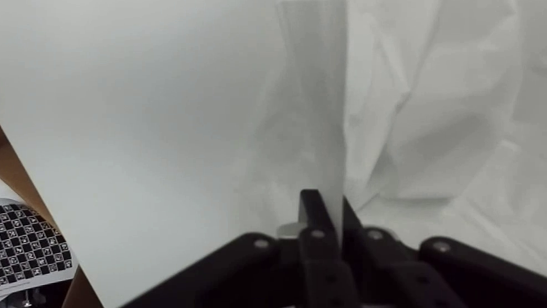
Check whether the spot at 249,231 lies at a greater depth than the spot at 432,298. Answer in JSON. Answer: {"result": true}
Depth estimate for the spot at 164,228, please. In metres, please. Answer in JSON. Answer: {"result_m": 0.290}
From the camera, how far is the spot at 259,292? In metres, please. Answer in JSON. Answer: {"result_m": 0.120}
Camera-to-spot at 120,187 range? In metres, please. Answer in JSON. Answer: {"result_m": 0.294}
what depth is the spot at 253,245 at
In metres, please. Answer in JSON. Answer: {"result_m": 0.118}
So how far away from us is the spot at 10,10 in this picture? In metres, please. Answer in JSON. Answer: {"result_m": 0.281}
